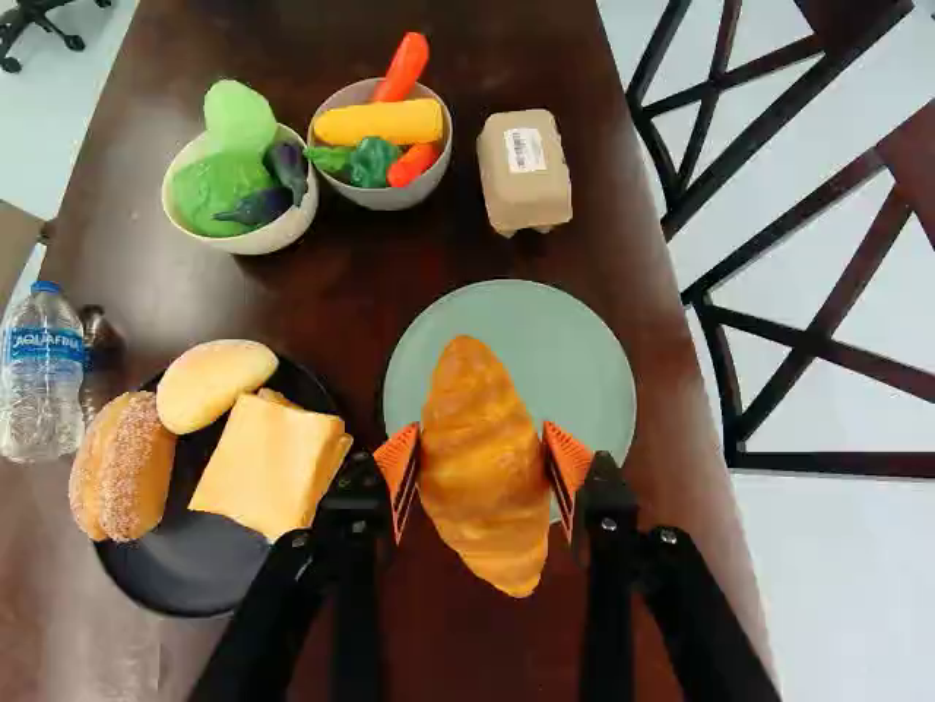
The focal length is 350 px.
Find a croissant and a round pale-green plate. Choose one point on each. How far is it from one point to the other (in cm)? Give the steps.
Croissant: at (482, 476), depth ≈ 15.4 cm
Round pale-green plate: at (566, 364), depth ≈ 37.4 cm
Gap across the image ≈ 10.3 cm
Depth gap = 37.4 − 15.4 = 22.0 cm
Distance = √(gap across the image² + depth gap²) = √(10.3² + 22.0²) = 24.3 cm
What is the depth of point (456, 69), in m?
0.500
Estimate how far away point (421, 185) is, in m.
0.385
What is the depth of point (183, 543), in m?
0.334
